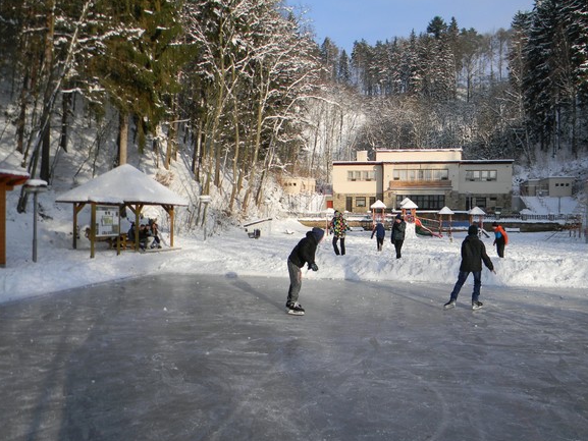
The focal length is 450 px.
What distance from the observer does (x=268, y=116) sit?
30742 millimetres

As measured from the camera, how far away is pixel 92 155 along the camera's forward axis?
1158 inches

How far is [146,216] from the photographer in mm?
23951

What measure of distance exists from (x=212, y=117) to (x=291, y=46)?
6.77m

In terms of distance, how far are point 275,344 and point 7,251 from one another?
12156 millimetres

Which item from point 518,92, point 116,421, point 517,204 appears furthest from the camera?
point 518,92

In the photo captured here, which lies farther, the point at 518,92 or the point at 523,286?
the point at 518,92

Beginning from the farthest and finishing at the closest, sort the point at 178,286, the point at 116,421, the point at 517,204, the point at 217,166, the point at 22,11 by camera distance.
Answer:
the point at 517,204 → the point at 217,166 → the point at 22,11 → the point at 178,286 → the point at 116,421

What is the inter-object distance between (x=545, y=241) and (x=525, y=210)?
20.9 meters

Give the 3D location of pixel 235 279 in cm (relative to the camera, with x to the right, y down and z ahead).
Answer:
(-166, 169, 1294)

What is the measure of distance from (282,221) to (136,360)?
31.5 meters

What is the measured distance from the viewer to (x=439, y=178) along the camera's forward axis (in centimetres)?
5020

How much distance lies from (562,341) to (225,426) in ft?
17.1

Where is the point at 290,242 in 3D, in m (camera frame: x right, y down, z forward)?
(-0.16, 1.18, 23.84)

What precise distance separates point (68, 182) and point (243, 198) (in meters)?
15.8

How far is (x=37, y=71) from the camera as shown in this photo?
2109 cm

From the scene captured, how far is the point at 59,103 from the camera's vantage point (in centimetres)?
3406

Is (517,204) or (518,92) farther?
(518,92)

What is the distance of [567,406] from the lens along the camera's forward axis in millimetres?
4171

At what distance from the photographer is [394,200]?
50.4 meters

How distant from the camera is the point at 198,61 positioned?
1170 inches

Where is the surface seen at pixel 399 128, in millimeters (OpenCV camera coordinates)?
(17013, -14716, 72857)

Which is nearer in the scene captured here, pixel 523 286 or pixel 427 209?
pixel 523 286
